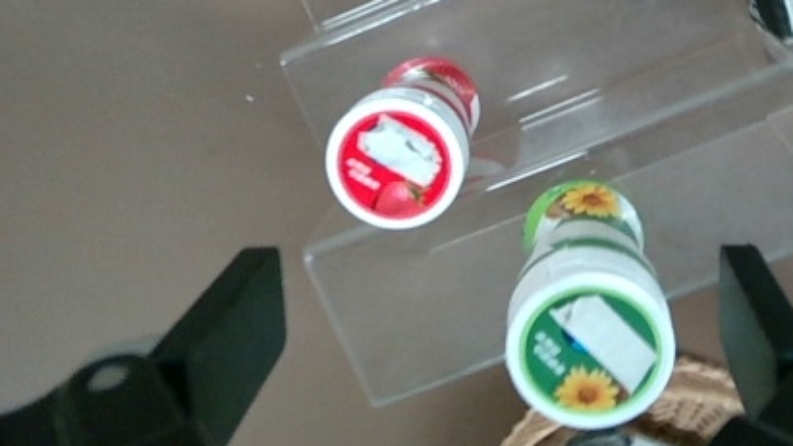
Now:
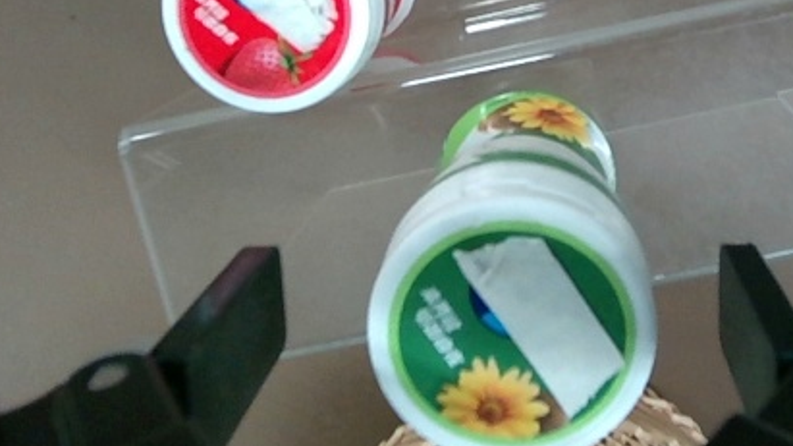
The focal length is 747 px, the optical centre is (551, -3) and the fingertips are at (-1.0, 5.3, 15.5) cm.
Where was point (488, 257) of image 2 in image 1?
[569, 310]
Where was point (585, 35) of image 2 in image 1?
[605, 134]
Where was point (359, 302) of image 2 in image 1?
[482, 340]
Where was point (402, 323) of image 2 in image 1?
[526, 355]
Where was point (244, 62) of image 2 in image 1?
[386, 199]
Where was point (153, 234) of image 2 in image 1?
[337, 317]
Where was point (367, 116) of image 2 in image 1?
[467, 213]
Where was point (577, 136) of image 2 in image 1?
[611, 210]
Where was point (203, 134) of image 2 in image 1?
[361, 244]
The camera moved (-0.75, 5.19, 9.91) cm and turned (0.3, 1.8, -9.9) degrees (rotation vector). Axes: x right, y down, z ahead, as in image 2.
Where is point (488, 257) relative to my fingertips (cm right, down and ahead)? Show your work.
Match in image 1: (569, 310)
Lens distortion: small
Corrected for the turn = (569, 310) rotated by (-0.3, -1.8, 9.9) degrees = (491, 311)
Shift in y = 311 − 257 = 54 px
Pixels from centre = 311 − (-3) = 314 px
Depth = (focal length × move down − pixels from centre × move ahead) / shift = (747 × 5.19 − 314 × 9.91) / 54 = (3876.93 − 3111.74) / 54 = 765.19 / 54 = 14.2 cm
Right of the camera = (x − centre x) × depth / focal length = (488 − 551) × 14.2 / 747 = -1.2 cm
Down from the camera = (y − centre y) × depth / focal length = (257 − (-3)) × 14.2 / 747 = 4.9 cm
Offset = (right, down, depth) − fingertips = (-1.2, 4.9, 14.2) − (-1.0, 5.3, 15.5) = (-0.2, -0.4, -1.3) cm
Between the fingers? yes
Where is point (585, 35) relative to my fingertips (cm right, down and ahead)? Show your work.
Match in image 1: (605, 134)
Lens distortion: small
Corrected for the turn = (605, 134) rotated by (-0.3, -1.8, 9.9) degrees = (557, 143)
Shift in y = 143 − 35 = 108 px
Pixels from centre = 143 − (-3) = 146 px
Depth = (focal length × move down − pixels from centre × move ahead) / shift = (747 × 5.19 − 146 × 9.91) / 108 = (3876.93 − 1446.86) / 108 = 2430.07 / 108 = 22.5 cm
Right of the camera = (x − centre x) × depth / focal length = (585 − 551) × 22.5 / 747 = 1.0 cm
Down from the camera = (y − centre y) × depth / focal length = (35 − (-3)) × 22.5 / 747 = 1.1 cm
Offset = (right, down, depth) − fingertips = (1.0, 1.1, 22.5) − (-1.0, 5.3, 15.5) = (2.0, -4.2, 7.0) cm
Between the fingers? no
